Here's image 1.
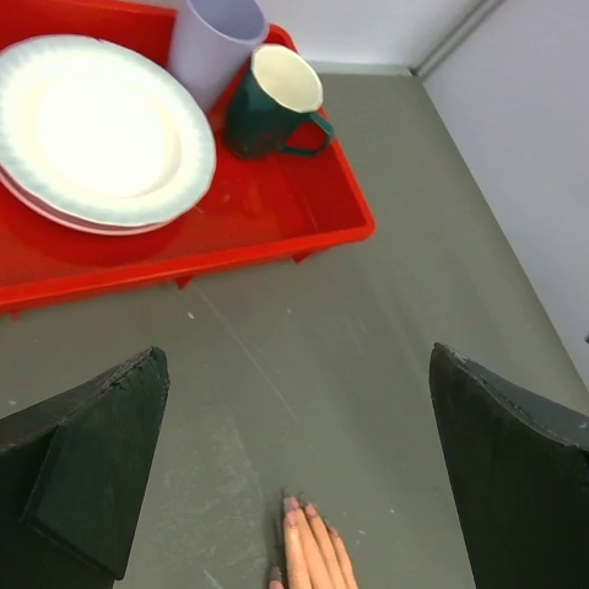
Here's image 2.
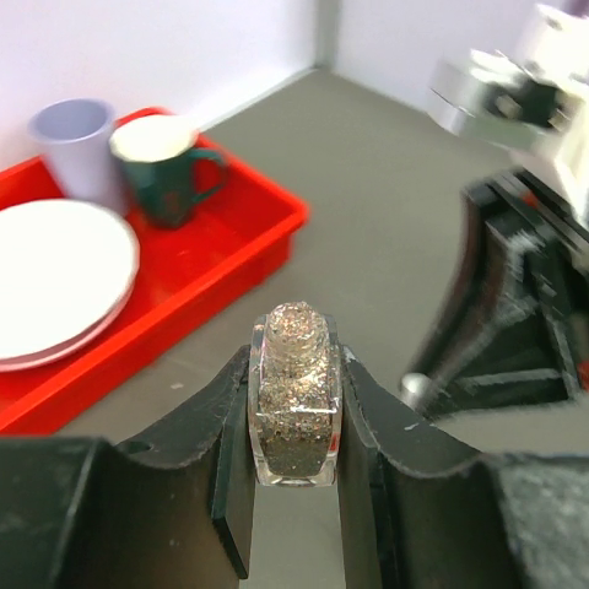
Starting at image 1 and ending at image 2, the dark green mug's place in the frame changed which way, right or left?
Left.
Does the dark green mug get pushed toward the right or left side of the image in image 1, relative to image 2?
Right.
